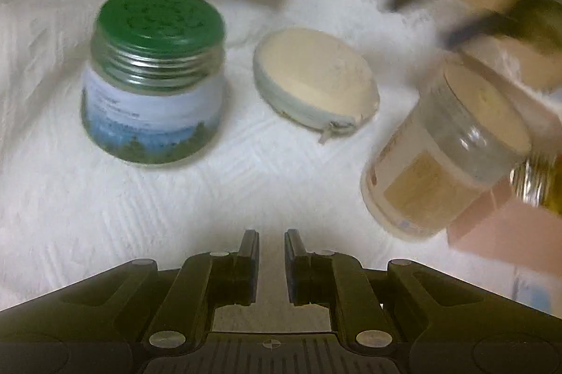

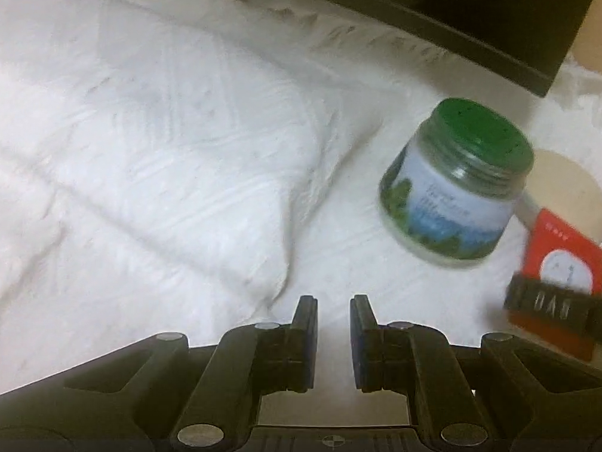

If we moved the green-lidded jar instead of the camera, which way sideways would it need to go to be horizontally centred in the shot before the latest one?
right
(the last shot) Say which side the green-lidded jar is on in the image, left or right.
right
